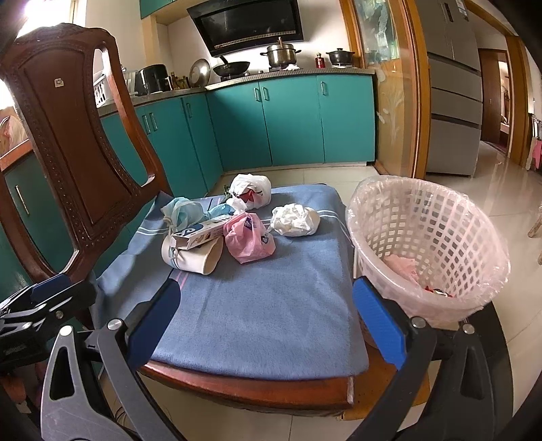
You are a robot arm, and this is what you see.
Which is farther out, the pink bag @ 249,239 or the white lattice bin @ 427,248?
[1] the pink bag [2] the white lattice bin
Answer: 2
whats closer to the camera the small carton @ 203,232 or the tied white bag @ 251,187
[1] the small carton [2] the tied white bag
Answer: 1
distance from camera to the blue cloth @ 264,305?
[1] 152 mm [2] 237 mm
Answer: 2
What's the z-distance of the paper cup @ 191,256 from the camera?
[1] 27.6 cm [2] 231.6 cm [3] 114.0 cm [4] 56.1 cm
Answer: 1
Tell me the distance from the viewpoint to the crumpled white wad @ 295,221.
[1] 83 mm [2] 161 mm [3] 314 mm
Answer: 3
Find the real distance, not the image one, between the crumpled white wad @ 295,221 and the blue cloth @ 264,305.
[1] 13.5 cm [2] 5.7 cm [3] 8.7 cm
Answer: 1
